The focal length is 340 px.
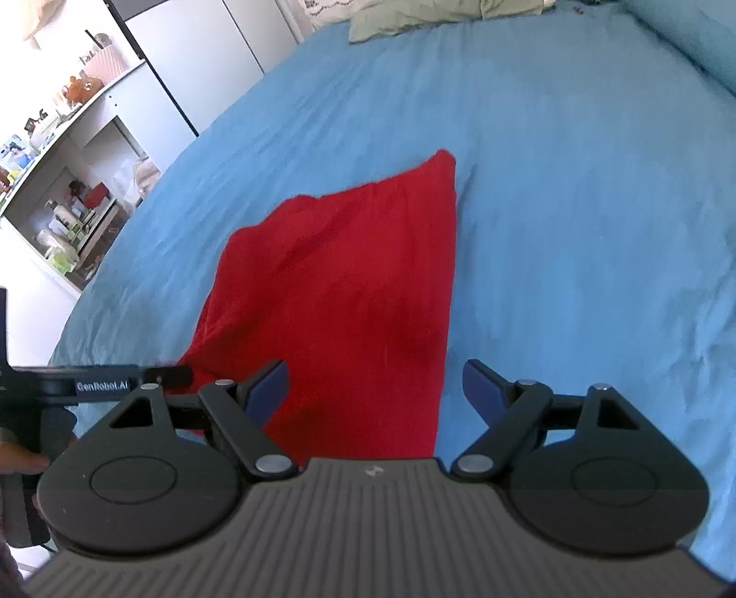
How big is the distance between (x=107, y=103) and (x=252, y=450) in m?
1.083

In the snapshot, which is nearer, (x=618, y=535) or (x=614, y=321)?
(x=618, y=535)

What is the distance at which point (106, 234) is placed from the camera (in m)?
0.898

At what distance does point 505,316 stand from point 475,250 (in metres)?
0.076

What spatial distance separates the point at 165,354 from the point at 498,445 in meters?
0.401

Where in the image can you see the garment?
[349,285]

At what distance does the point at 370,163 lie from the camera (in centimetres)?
45.2

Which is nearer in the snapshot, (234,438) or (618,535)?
(618,535)

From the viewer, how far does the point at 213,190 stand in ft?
1.870

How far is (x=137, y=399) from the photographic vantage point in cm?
7.5

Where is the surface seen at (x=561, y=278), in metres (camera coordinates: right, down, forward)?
(0.155, -0.013, 0.251)

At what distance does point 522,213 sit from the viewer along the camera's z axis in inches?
12.16

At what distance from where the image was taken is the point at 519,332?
0.237m

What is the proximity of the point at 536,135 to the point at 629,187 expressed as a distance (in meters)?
0.153

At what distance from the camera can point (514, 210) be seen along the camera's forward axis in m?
0.314

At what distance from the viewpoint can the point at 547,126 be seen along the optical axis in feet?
1.278

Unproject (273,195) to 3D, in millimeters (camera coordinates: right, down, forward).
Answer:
(-149, -149, 484)

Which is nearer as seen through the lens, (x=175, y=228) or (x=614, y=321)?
(x=614, y=321)

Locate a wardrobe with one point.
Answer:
[207,55]
